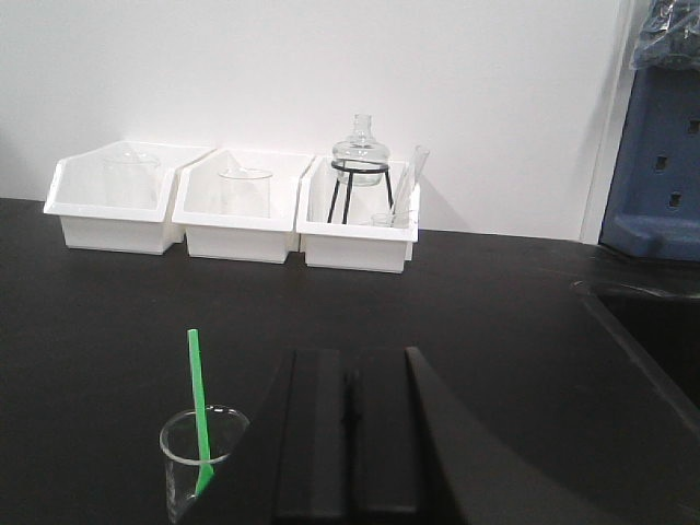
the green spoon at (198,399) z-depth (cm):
31.4
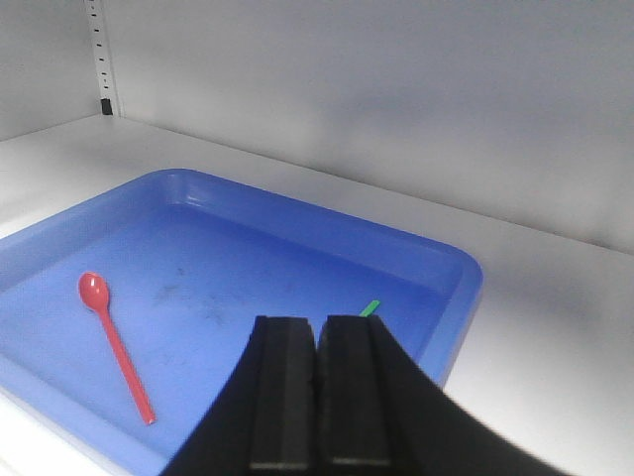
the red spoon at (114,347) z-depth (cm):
31.3
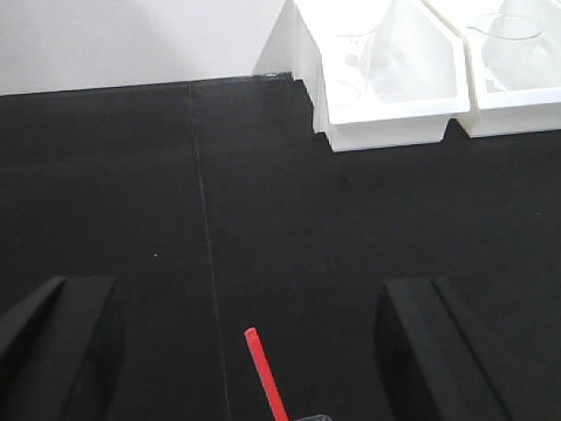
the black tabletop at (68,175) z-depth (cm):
62.3
